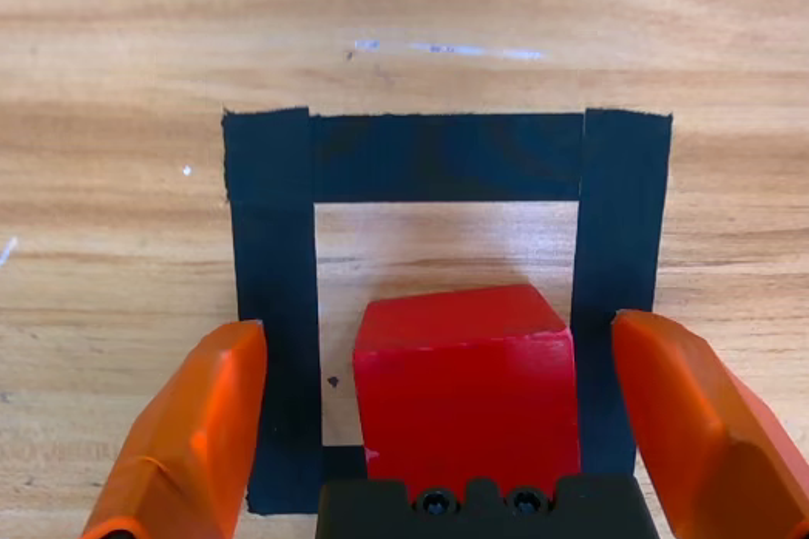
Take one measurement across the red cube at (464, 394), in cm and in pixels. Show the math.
True size ~ 4.1 cm
Edge pixels: (359, 399), (576, 389)
Size in the image = sqrt((576 - 359)**2 + (399 - 389)**2) = 217 px
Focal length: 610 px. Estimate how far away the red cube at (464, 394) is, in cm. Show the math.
Distance = focal length * true size / size in the image = 610 * 4.1 / 217 = 11.5 cm
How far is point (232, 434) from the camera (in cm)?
12.0
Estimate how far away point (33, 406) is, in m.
0.158
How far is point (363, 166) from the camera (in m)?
0.142
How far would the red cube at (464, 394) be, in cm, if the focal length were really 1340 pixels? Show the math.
Distance = focal length * true size / size in the image = 1340 * 4.1 / 217 = 25.3 cm
